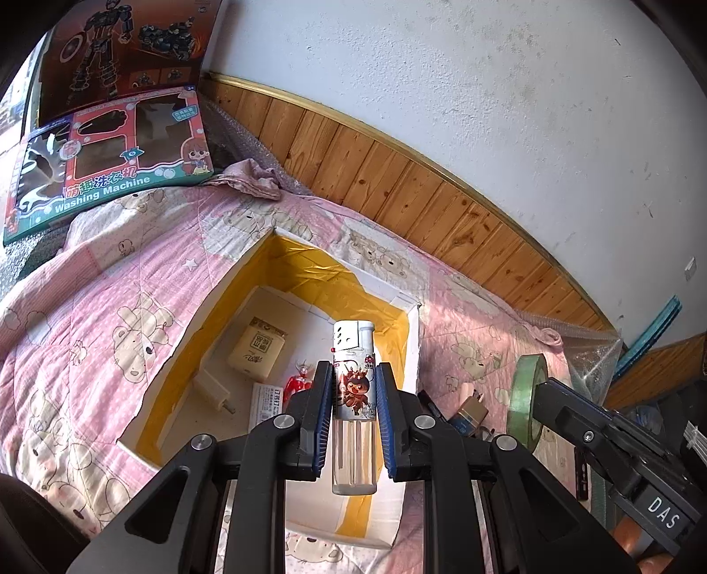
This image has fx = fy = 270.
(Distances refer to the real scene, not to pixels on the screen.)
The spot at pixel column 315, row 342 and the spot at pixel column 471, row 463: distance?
13.6 in
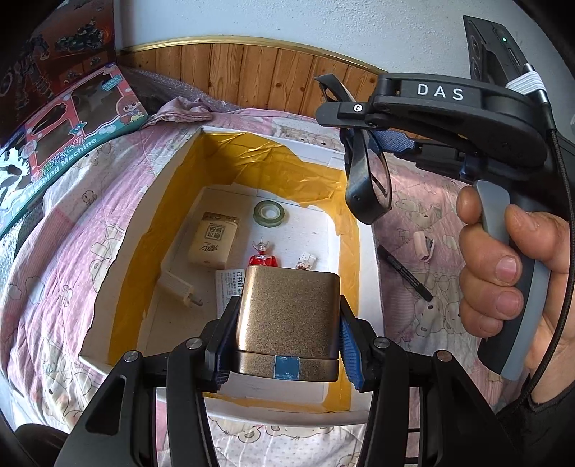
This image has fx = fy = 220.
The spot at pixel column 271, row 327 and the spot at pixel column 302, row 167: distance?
10.5 in
